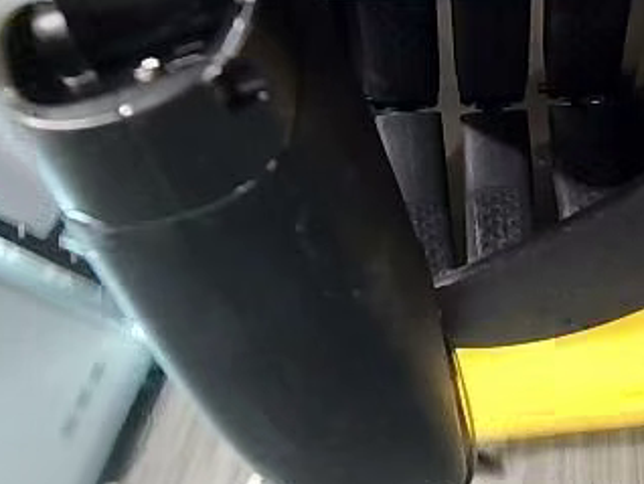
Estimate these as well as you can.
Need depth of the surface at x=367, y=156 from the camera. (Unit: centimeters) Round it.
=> 8
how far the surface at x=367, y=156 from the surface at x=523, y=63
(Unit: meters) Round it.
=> 0.06
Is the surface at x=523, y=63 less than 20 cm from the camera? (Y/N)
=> Y
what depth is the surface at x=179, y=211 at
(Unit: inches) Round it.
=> 3
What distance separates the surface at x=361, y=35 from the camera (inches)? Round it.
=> 5
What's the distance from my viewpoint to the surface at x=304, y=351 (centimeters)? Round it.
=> 8
